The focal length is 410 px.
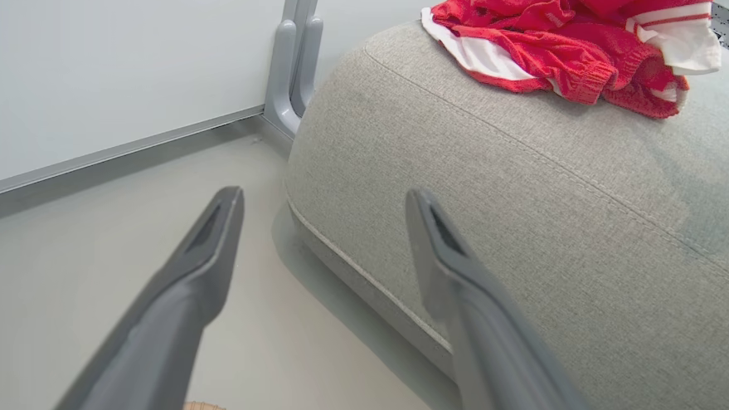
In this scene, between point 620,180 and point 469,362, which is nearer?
point 469,362

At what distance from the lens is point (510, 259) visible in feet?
1.17

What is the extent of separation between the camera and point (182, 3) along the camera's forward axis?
0.48 meters

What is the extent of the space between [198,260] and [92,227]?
55.8 cm

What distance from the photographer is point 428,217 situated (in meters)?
0.10

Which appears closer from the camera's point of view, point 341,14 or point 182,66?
point 182,66

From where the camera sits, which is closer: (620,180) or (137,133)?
(620,180)

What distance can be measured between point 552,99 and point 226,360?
1.427 ft

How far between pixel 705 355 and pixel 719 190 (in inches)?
4.98

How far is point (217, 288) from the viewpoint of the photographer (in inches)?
3.18

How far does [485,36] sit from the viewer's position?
0.36 metres

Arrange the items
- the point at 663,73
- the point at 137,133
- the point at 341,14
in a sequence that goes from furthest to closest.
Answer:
the point at 341,14 → the point at 137,133 → the point at 663,73

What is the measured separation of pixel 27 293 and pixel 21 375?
0.10 m

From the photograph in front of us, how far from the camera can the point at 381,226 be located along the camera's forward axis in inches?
16.61

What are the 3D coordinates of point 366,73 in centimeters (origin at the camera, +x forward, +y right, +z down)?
(40.2, 0.4, -13.3)

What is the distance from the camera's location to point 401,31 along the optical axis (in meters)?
0.44

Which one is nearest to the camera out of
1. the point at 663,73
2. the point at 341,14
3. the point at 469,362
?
the point at 469,362

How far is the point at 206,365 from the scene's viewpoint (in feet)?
1.47

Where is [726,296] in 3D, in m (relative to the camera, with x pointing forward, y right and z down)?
(0.304, 0.251, 0.063)

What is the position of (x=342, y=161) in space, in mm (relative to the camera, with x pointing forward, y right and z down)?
(422, -21, -46)

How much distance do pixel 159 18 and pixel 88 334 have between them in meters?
0.39

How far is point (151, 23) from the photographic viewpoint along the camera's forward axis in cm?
46.2

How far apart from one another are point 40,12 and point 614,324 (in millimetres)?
598
